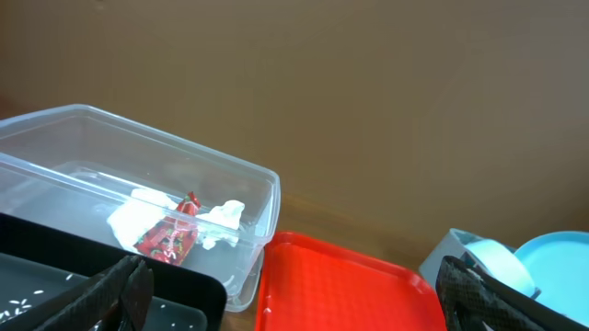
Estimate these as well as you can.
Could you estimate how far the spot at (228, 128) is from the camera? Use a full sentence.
The distance between the camera and the spot at (228, 128) comes out to 0.603 m.
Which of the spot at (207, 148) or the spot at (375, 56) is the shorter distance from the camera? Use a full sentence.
In the depth comparison of the spot at (207, 148) and the spot at (375, 56), the closer one is the spot at (207, 148).
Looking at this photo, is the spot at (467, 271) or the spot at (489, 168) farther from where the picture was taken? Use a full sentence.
Looking at the spot at (467, 271) and the spot at (489, 168), the one further back is the spot at (489, 168).
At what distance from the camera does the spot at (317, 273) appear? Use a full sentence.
Judging by eye, the spot at (317, 273) is 0.451 m from the camera.
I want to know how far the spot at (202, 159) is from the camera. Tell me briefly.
The depth of the spot at (202, 159) is 0.454 m.
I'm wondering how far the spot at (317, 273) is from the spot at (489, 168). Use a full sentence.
From the spot at (489, 168) to the spot at (317, 273) it is 0.476 m.
